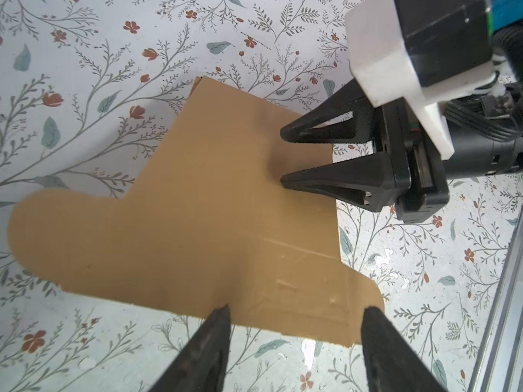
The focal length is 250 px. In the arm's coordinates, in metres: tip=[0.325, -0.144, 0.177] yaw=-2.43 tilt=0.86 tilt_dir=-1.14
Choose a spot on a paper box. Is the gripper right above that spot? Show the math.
Paper box: pixel (198, 222)
Where the gripper would land: (247, 292)
Offset right in the image ~ -0.044 m
Offset up in the image ~ 0.043 m
Image right, in the arm's axes = (cos(yaw), sin(yaw)) = (cos(-2.43), sin(-2.43)) = (-0.757, -0.653)
Image up, in the arm's axes = (-sin(yaw), cos(yaw)) = (0.653, -0.757)
Move = offset right * image right + offset up * image up = -0.044 * (-0.757, -0.653) + 0.043 * (0.653, -0.757) = (0.061, -0.004) m
Goal = tip + move = (0.325, -0.144) + (0.061, -0.004) = (0.386, -0.148) m
Distance to move = sqrt(0.061**2 + (-0.004)**2) = 0.061 m
Lined up (within 0.02 m)? 0.061 >= 0.02, so no
